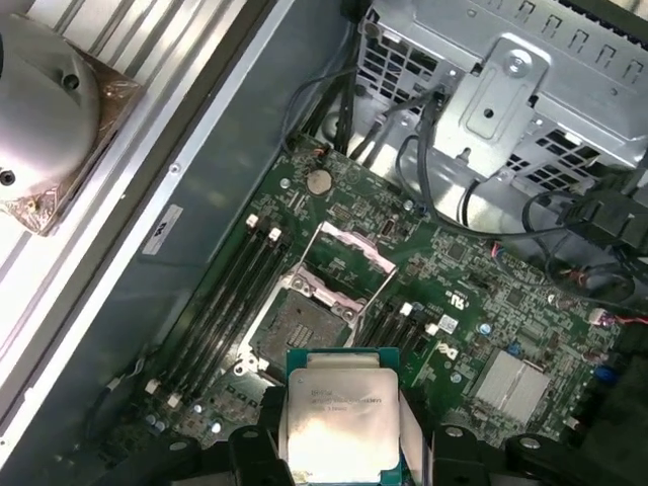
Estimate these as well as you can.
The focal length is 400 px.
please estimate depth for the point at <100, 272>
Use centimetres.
17.4 centimeters
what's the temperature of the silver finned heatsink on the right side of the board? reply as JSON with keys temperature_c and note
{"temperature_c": null, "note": "can't tell the heatsink's temperature from a photo"}
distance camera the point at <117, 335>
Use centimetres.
24.1 centimeters
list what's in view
A green motherboard in a metal case, a CPU, an open CPU socket, memory slots, a heatsink, black cables, a round coin-like battery, black gripper parts and a rounded grey part on a ribbed metal surface.
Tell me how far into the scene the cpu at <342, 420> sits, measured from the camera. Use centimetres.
15.3 centimeters
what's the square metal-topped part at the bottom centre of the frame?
It's a CPU with a silver metal lid and a green edge.
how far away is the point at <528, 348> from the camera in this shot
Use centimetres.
31.3 centimeters
